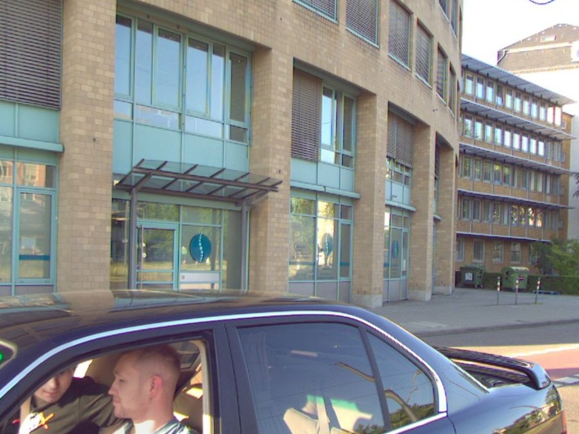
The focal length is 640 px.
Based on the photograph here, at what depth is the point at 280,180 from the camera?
16114mm

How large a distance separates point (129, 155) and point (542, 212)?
169 feet

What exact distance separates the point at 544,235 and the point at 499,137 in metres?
9.15

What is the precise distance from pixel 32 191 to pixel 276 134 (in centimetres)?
657

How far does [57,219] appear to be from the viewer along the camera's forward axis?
1307cm

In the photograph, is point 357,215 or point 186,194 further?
point 357,215

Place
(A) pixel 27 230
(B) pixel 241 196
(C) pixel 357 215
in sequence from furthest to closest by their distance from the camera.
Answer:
(C) pixel 357 215
(B) pixel 241 196
(A) pixel 27 230

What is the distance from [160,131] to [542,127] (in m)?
49.2

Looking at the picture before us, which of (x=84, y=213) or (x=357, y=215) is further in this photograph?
(x=357, y=215)

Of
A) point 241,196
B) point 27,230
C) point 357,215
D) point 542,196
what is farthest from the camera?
point 542,196

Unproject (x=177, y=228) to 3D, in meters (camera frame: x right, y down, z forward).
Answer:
(-2.73, 0.26, 15.33)

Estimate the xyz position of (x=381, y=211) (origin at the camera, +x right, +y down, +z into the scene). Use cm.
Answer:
(303, -15, 2143)

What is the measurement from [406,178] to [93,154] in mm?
15217

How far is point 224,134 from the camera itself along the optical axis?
18.3m

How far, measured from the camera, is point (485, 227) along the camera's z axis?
51303 millimetres

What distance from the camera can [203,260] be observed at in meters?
16.0

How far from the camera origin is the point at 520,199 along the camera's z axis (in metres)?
54.9

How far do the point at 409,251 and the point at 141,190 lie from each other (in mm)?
14342

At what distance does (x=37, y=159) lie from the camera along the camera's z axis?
12899mm

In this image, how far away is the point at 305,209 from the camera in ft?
75.3

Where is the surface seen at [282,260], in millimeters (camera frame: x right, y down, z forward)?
(-217, 1115, 16947)

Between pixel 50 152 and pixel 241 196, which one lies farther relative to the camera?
pixel 241 196

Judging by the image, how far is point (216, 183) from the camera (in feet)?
51.5
